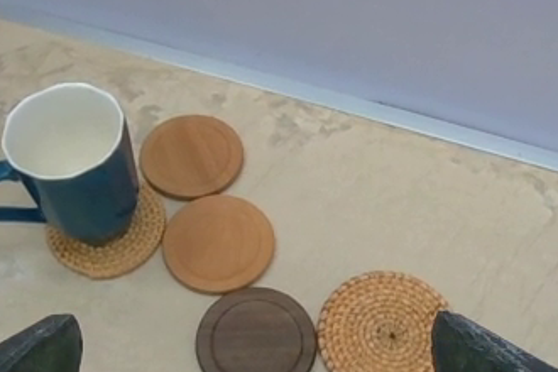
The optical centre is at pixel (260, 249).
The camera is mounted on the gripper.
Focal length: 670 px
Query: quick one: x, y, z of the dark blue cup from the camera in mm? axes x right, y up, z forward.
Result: (-141, 73, 487)
